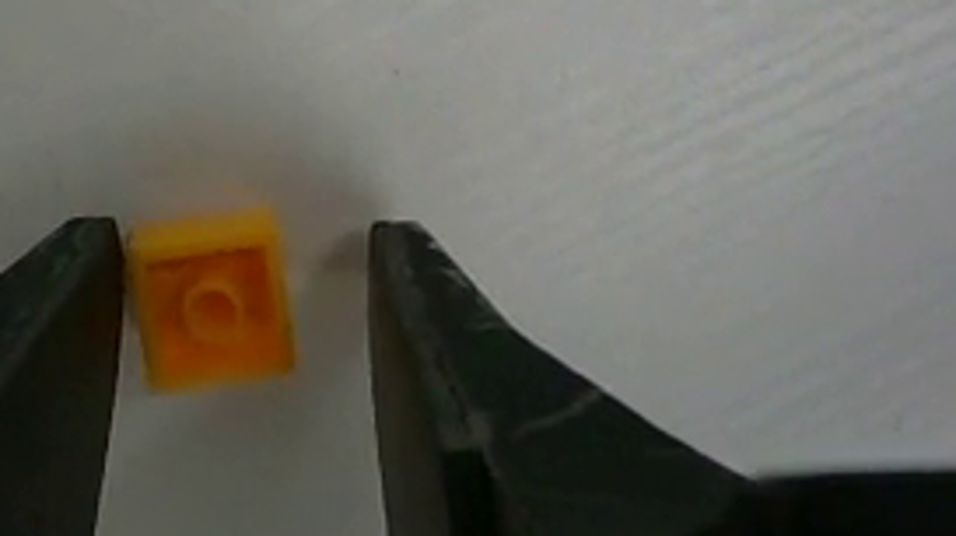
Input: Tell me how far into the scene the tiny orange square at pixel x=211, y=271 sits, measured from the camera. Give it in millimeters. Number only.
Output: 147
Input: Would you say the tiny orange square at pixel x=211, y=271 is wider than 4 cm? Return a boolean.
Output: False
